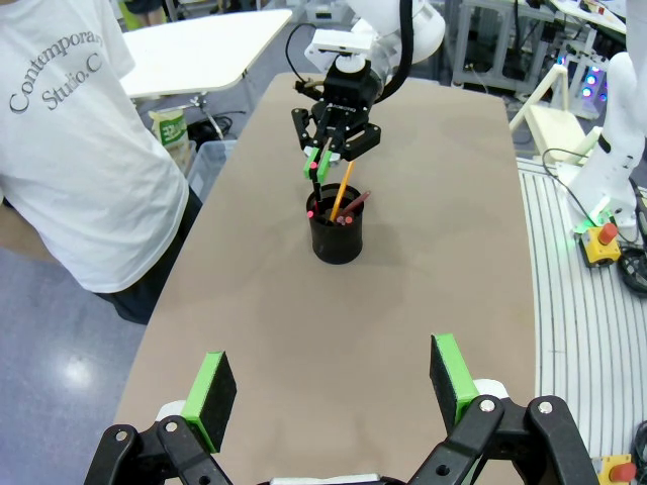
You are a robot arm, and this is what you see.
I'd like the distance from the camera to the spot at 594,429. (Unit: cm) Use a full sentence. Relative to the camera, the spot at 594,429 sits at a depth of 50.5 centimeters.
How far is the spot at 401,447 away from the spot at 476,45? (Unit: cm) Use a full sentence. The spot at 401,447 and the spot at 476,45 sit about 279.9 centimeters from each other.
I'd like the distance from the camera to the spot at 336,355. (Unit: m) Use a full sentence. Measured from the camera, the spot at 336,355 is 0.504 meters away.
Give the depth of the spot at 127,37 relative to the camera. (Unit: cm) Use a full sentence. The z-distance from the camera to the spot at 127,37 is 128.3 centimeters.
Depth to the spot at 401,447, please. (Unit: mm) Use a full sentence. Looking through the camera, the spot at 401,447 is about 428 millimeters away.
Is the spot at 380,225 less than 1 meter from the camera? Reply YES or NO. YES
